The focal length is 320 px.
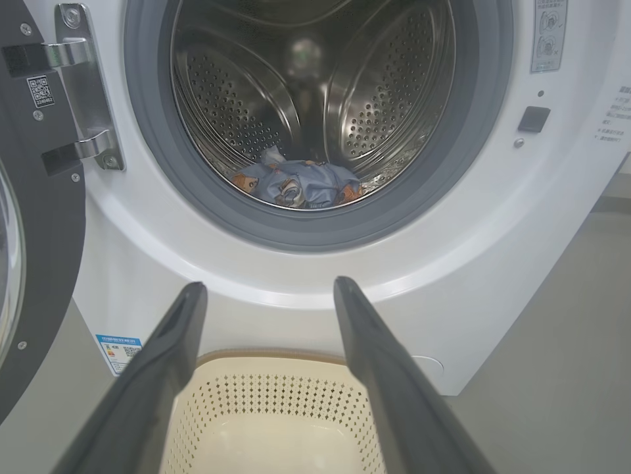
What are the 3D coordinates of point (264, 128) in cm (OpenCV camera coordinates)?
(-9.2, -19.6, 57.6)

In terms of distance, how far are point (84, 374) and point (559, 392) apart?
78.5 cm

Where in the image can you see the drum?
(384, 86)

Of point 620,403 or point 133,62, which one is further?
point 620,403

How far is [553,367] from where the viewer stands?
0.610 meters

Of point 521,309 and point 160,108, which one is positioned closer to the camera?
point 160,108

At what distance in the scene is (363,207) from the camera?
36.8 centimetres

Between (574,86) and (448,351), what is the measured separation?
1.071ft

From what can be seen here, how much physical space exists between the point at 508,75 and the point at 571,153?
0.301 feet

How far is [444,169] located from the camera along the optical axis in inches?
12.22

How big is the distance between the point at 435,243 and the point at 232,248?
0.727ft

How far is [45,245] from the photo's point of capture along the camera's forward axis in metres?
0.228

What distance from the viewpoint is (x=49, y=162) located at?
22.0 cm

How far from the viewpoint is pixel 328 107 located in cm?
59.2

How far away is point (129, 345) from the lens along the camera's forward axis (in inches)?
17.04

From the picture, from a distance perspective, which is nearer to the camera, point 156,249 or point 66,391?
point 156,249

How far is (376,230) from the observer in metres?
0.354

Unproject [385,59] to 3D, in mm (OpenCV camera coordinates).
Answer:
(112, -282, 517)
